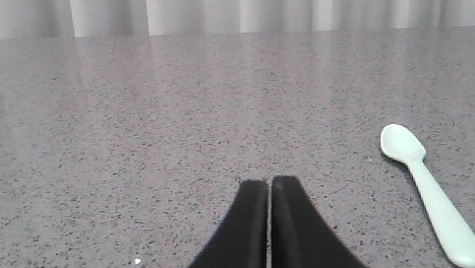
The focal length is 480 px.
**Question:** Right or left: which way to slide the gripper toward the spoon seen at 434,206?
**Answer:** That's right.

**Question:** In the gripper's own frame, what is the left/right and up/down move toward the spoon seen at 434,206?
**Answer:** The gripper should go 0.108 m to the right and 0.111 m down.

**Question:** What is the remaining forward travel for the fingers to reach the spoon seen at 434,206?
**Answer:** 0.156 m in the pointing direction.

